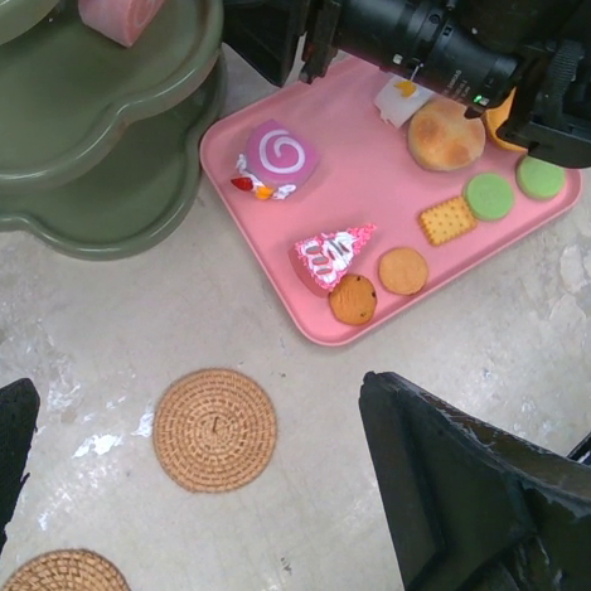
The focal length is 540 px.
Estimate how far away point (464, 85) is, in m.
0.317
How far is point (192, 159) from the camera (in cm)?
46.5
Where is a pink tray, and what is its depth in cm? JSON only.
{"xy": [362, 189], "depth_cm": 48.4}
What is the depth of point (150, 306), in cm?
45.3
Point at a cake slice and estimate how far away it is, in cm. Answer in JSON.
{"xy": [330, 256], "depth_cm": 43.3}
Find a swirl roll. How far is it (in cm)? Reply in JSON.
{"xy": [280, 156], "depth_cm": 44.6}
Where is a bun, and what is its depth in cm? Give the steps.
Position in the image: (445, 134)
Opposite edges: (411, 115), (476, 159)
Size in pixels = sqrt((476 - 411)**2 + (159 - 115)**2) = 78 px
Actual size ~ 6.7 cm
Depth = focal length * actual size / size in pixels = 540 * 6.7 / 78 = 46.4 cm
